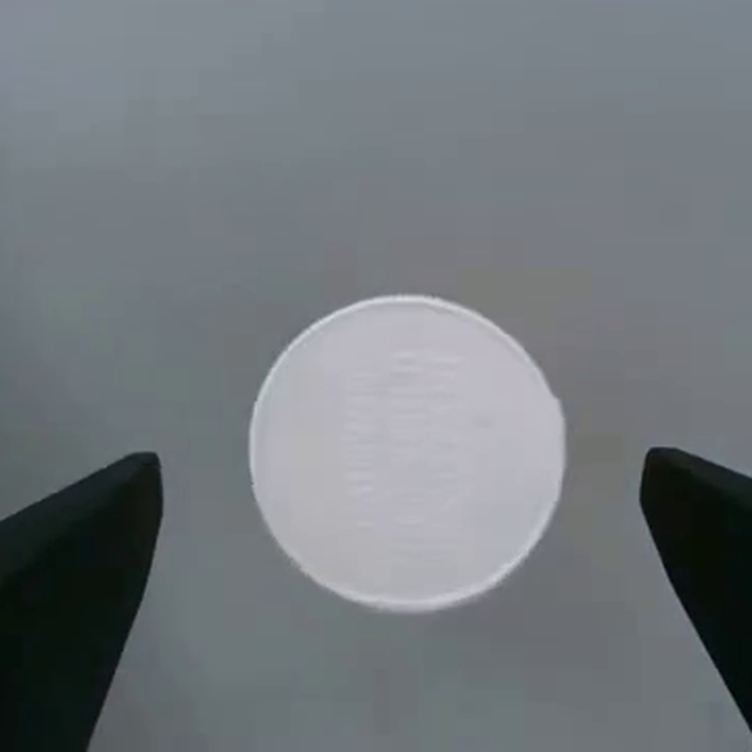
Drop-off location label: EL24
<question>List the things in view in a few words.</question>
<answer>white round disk, two black gripper fingers, grey surface</answer>
<question>In this picture, how far from the camera is the round white bottle cap located at (406, 452)? (in inches) Tell me briefly.</question>
<answer>About 4 inches from the camera.</answer>
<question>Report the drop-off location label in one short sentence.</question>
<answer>The drop-off location label is EL24.</answer>
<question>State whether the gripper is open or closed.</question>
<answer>The gripper is open.</answer>
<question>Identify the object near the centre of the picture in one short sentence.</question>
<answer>It is a flat, round white disk with a thin raised rim.</answer>
